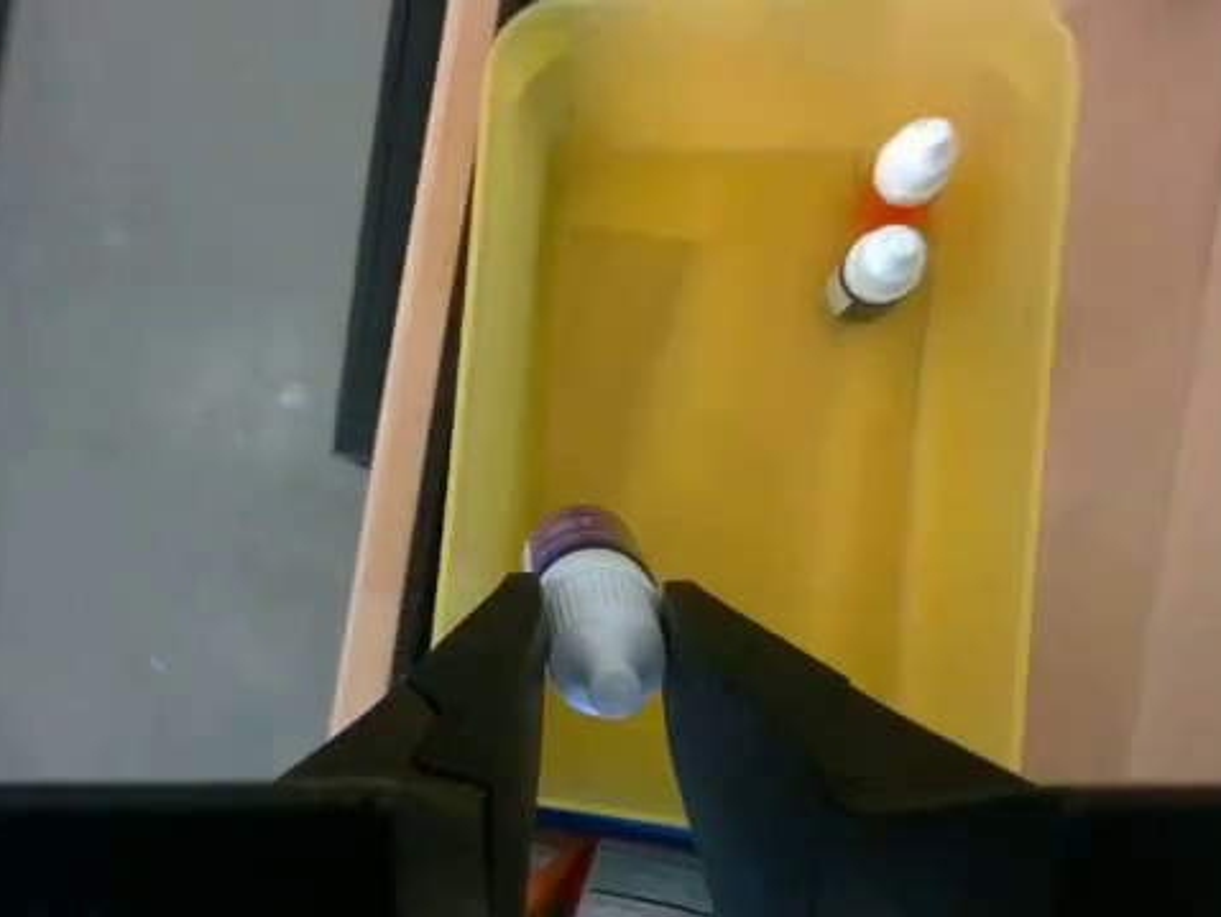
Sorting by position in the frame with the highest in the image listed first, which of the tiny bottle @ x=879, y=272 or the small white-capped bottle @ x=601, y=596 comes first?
The tiny bottle
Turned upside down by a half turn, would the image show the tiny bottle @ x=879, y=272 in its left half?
Yes
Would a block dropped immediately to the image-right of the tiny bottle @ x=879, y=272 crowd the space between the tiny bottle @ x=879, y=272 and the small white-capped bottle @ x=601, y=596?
No
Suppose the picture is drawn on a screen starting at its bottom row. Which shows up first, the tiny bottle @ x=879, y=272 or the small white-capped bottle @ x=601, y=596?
The small white-capped bottle
